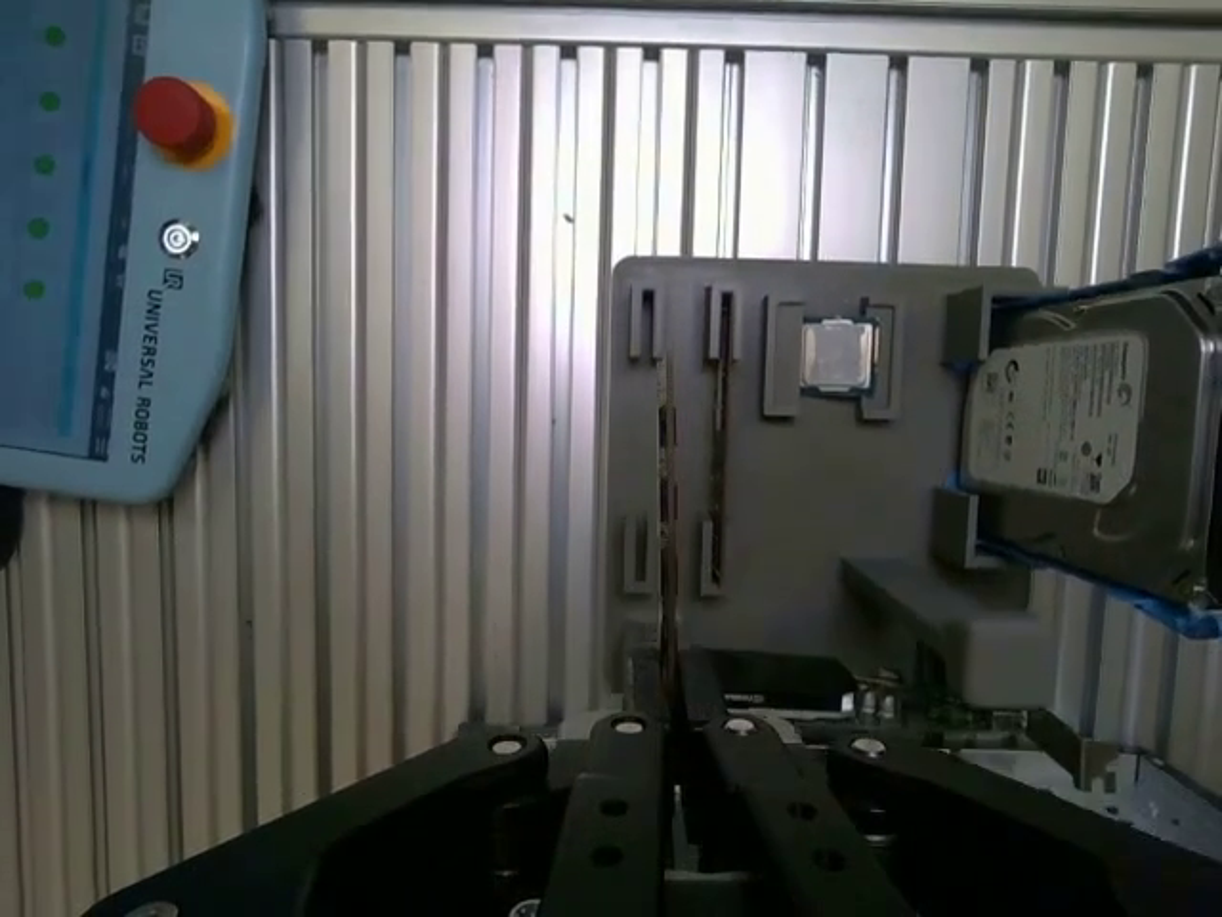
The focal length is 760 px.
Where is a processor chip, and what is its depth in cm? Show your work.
Position in the image: (839, 356)
Edges: (832, 394), (840, 320)
Span in pixels = sqrt((840 - 832)^2 + (394 - 320)^2) = 74 px
True span ≈ 3.5 cm
Distance from the camera = focal length * true span / span in pixels = 760 * 3.5 / 74 = 35.9 cm
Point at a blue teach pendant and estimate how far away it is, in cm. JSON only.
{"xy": [96, 251], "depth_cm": 33.6}
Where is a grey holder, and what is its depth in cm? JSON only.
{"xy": [802, 554], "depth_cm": 37.0}
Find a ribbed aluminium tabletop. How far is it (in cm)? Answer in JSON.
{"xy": [442, 480], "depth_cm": 37.5}
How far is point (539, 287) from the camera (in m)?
0.366
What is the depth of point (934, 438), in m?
0.363
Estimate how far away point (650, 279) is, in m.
0.356
